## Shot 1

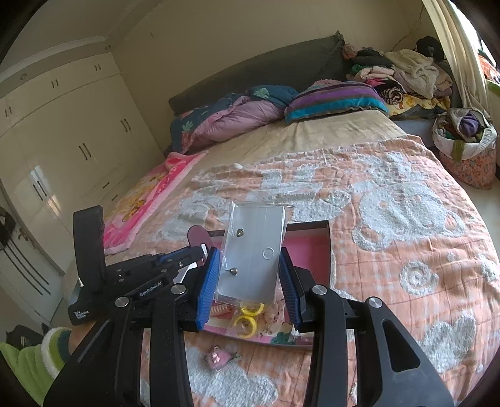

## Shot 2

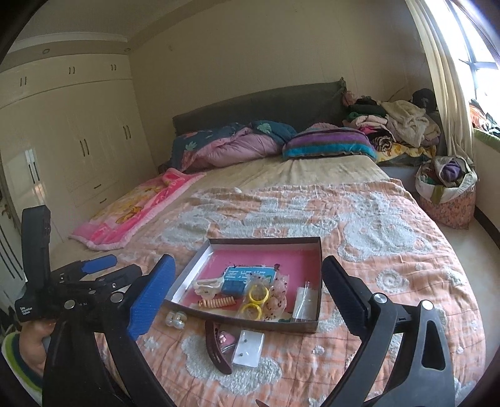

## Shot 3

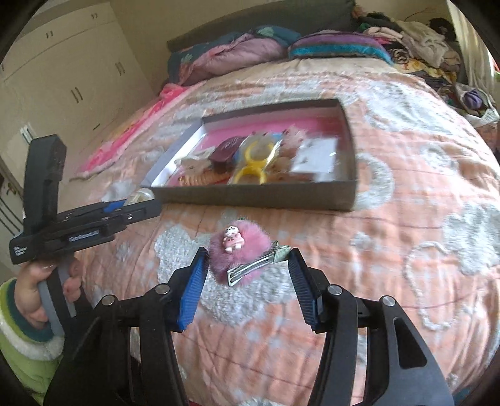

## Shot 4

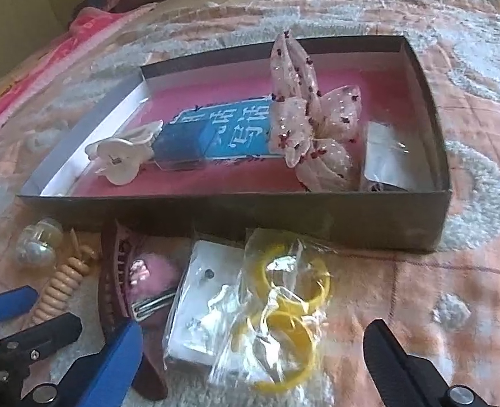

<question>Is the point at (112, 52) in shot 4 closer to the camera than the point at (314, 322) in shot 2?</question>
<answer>No</answer>
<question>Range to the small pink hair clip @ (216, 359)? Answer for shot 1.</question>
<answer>Around 0.212 meters</answer>
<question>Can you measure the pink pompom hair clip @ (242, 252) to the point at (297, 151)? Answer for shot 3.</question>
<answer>Around 0.147 meters</answer>
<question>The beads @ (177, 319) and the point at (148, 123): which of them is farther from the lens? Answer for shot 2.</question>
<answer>The point at (148, 123)</answer>
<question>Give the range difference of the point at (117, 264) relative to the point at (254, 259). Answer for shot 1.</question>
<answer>Around 0.077 meters</answer>
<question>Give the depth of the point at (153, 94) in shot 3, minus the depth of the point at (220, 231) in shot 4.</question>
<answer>2.156 meters</answer>
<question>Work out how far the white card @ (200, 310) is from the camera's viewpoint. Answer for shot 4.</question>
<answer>Around 0.153 meters</answer>
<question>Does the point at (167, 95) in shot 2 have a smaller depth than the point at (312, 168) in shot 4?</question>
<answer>No</answer>
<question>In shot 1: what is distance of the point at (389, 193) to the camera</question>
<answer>Around 0.356 meters</answer>
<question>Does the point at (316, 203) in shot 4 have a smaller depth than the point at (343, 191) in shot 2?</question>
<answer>Yes</answer>
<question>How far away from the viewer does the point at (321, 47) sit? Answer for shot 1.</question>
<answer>Around 1.283 meters</answer>
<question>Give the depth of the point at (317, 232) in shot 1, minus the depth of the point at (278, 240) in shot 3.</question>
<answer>0.163 meters</answer>
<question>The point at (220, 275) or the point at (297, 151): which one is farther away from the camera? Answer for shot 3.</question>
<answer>The point at (297, 151)</answer>
